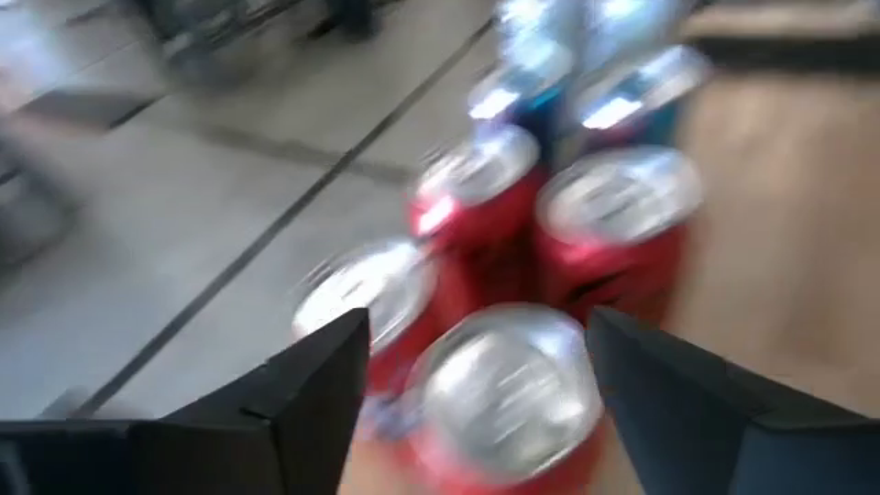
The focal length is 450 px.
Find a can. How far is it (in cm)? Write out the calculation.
Position in the image: (509, 385)
Edges: (445, 333), (556, 466)
Size in pixels = √((556 - 445)² + (466 - 333)²) = 173 px
Actual size ≈ 5.1 cm
Depth = focal length · actual size / size in pixels = 450 · 5.1 / 173 = 13.3 cm
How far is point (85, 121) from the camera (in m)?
2.93
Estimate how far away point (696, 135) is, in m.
0.39
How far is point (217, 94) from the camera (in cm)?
294.6
